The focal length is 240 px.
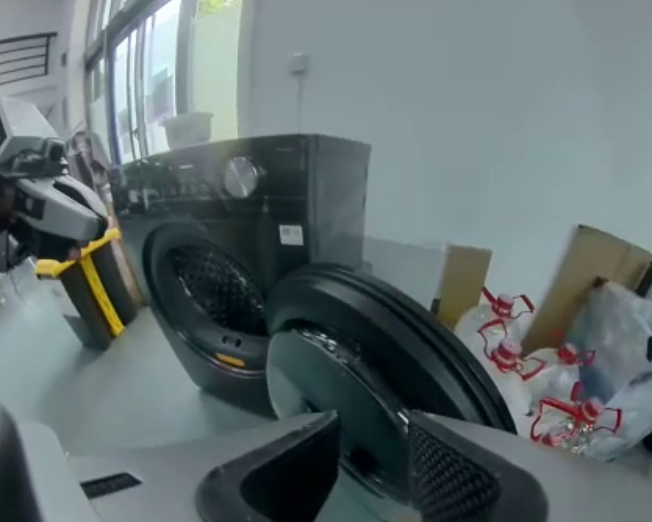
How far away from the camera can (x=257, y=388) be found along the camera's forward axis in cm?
68.1

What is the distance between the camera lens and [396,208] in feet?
3.52

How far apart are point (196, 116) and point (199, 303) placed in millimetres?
531

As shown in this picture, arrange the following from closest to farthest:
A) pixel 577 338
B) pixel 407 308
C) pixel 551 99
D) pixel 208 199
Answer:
pixel 407 308
pixel 208 199
pixel 551 99
pixel 577 338

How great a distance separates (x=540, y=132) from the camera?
657 mm

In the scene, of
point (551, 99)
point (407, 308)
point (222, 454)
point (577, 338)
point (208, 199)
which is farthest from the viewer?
point (577, 338)

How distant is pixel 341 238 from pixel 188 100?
2132 millimetres

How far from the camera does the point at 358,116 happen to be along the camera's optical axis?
98.0cm

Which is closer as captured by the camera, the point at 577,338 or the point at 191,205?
the point at 191,205

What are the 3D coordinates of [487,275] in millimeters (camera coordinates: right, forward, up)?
(780, 986, -57)

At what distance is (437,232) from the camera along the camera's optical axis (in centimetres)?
102.6

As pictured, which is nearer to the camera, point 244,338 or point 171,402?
point 244,338

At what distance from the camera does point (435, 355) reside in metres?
0.14

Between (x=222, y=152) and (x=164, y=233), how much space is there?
0.27 metres

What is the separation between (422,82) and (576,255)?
1.02 m

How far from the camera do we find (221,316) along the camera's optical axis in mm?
695

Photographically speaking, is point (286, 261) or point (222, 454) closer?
point (222, 454)

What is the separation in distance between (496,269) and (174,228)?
1.23 metres

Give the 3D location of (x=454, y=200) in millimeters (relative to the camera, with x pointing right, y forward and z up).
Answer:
(550, 937, 280)

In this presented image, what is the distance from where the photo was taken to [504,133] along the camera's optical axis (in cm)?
73.4

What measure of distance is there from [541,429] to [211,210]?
30.86 inches

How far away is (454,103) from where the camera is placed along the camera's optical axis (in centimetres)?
78.5

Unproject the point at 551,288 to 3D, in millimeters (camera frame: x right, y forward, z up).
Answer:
(1080, 827, -103)
